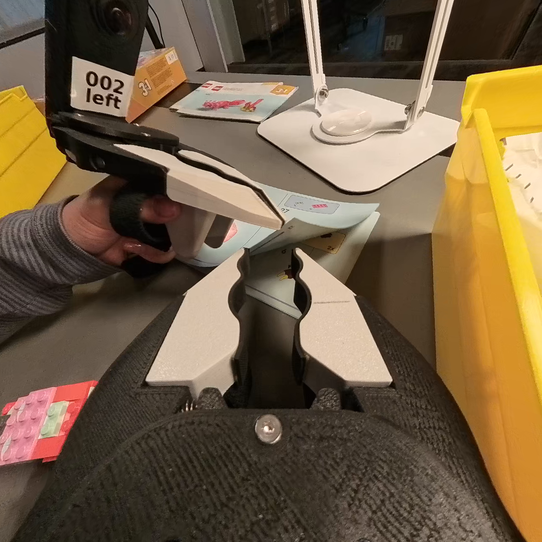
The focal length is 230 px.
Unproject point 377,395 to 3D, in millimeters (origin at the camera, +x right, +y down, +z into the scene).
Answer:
(28, 33, 60)

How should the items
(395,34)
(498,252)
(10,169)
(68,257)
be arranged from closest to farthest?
(498,252) → (68,257) → (10,169) → (395,34)

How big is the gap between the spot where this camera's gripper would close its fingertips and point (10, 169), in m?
0.422

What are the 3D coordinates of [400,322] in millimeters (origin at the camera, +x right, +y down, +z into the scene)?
(88, 35, 154)

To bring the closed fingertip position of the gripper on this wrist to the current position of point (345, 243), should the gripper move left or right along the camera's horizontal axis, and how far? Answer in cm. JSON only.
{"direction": "right", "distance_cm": 6.5}

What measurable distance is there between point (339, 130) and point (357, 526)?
1.088 feet

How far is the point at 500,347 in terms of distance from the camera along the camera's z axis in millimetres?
70

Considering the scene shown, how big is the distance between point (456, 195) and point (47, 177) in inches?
21.14

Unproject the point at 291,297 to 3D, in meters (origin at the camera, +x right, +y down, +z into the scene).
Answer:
(0.016, 0.021, 0.179)

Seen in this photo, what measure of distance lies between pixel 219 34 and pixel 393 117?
3664mm

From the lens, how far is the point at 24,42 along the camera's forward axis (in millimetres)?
1874

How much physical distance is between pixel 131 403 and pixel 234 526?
0.037m

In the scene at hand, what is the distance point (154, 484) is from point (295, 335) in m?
0.050

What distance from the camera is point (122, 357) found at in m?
0.070

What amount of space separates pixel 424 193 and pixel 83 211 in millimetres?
282

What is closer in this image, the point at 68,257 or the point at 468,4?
the point at 68,257

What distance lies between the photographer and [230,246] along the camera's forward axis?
222 millimetres

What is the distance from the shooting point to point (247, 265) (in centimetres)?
12.6

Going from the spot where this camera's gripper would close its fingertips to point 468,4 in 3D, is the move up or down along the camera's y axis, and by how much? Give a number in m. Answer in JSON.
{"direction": "up", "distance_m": 1.868}

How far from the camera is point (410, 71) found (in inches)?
74.94

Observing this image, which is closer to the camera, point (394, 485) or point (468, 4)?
point (394, 485)

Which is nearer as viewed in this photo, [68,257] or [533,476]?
[533,476]

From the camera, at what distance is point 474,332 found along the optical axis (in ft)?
0.301

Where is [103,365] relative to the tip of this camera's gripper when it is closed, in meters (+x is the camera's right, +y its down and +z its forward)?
(-0.131, 0.088, 0.024)

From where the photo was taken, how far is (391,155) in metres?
0.249

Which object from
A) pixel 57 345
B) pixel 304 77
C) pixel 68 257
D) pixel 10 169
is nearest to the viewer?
pixel 68 257

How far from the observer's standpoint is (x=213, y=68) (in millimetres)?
2927
